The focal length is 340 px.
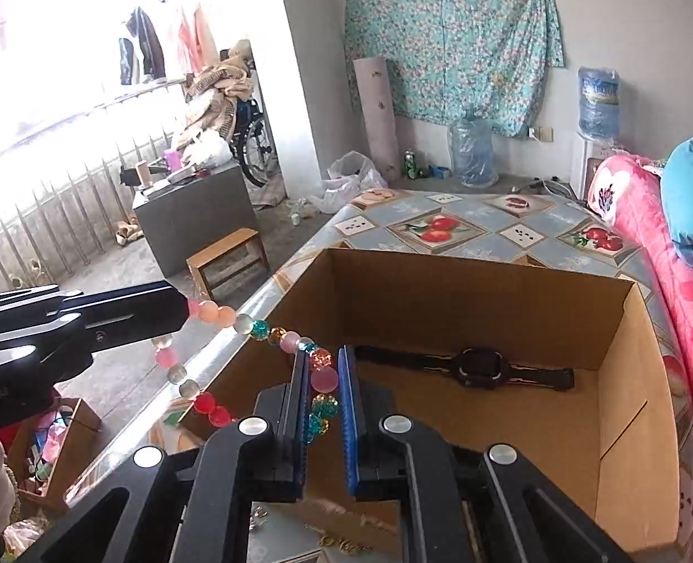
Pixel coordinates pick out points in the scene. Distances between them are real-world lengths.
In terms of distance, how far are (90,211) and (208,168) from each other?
1.195 m

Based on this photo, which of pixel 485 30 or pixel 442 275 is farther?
pixel 485 30

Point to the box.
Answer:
[627, 410]

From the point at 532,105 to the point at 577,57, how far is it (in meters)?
0.447

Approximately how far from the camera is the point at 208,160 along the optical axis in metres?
1.523

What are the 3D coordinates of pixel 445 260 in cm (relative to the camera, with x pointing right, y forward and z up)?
(8.8, 29.7, 1.9)

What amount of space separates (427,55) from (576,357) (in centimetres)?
202.1

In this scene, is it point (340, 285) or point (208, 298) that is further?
point (208, 298)

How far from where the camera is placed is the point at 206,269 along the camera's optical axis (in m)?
1.324

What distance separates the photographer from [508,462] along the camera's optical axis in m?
0.064

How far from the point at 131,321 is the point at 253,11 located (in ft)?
6.644

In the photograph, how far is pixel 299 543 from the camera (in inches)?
8.12

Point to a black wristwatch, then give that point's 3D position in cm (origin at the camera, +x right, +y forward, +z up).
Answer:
(484, 367), at (13.3, 30.4, -8.2)

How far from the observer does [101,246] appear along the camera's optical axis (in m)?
2.027

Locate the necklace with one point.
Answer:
(261, 328)

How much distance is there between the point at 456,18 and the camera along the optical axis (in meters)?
1.475

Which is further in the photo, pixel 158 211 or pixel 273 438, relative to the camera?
pixel 158 211

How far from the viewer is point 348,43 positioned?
183.3 cm

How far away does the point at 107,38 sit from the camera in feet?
5.077

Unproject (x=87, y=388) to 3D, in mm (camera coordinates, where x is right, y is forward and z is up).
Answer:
(-966, 979, -411)
